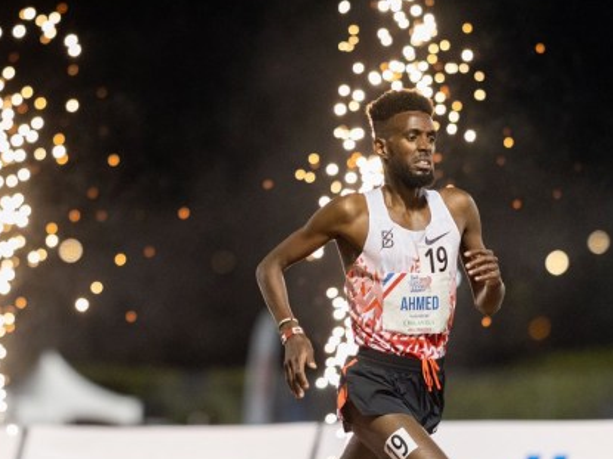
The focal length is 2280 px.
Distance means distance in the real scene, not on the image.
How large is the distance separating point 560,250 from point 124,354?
19.9 metres

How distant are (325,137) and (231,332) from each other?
32.3ft

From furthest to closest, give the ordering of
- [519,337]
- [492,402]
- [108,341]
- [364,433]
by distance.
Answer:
[108,341]
[519,337]
[492,402]
[364,433]

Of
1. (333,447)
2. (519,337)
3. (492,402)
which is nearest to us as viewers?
(333,447)

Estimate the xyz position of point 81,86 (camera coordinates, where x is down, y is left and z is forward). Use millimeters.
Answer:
(-3153, 4940, 50113)

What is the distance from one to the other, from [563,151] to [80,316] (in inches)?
977

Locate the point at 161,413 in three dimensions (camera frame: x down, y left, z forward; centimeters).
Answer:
(405, 318, 5001)

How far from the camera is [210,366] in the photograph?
223ft

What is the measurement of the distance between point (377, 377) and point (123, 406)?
1396 inches

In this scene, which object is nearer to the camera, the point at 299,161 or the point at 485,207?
the point at 485,207

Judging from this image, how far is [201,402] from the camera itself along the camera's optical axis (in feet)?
181

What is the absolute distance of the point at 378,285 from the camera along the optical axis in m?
9.56

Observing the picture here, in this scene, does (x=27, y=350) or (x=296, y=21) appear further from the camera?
(x=27, y=350)

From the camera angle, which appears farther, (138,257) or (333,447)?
(138,257)

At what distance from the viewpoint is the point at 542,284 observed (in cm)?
5746

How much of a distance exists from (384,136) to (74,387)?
35.6 metres

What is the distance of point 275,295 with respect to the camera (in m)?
9.73

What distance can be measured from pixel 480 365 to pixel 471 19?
60.6 feet

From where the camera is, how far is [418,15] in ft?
53.1

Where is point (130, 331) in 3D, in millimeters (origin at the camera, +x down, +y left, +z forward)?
(3144, 5421, 70288)

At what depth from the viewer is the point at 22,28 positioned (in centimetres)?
2155

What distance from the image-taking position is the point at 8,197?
19.8 meters

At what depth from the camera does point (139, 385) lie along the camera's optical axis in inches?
2472
